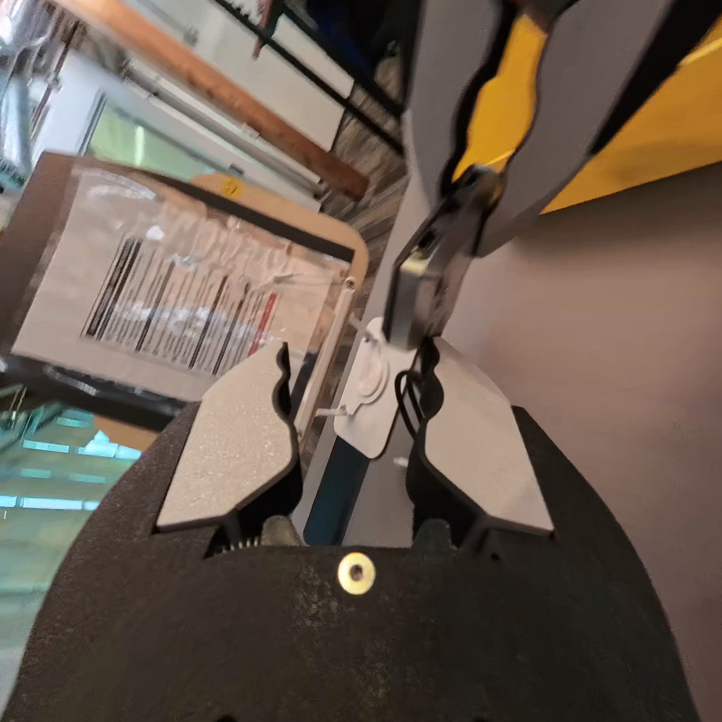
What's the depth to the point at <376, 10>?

about 2.15 m

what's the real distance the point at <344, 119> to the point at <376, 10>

about 2.97 m

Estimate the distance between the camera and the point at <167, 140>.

about 3.31 m

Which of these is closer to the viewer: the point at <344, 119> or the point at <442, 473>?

the point at <442, 473>

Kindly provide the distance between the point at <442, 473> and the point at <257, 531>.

about 0.04 m

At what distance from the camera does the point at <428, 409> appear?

about 0.10 m

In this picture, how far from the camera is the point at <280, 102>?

about 4.27 m

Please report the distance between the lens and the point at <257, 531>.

about 0.07 m

